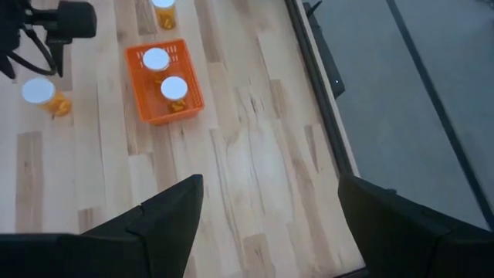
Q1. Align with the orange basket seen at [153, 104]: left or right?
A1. left

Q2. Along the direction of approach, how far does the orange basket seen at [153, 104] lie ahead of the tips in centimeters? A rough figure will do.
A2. roughly 39 cm

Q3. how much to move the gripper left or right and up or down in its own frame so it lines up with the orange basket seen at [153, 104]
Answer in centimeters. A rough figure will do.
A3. 20 cm left, then 5 cm down

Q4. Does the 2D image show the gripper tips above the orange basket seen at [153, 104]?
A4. no

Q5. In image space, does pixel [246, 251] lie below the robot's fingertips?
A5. yes

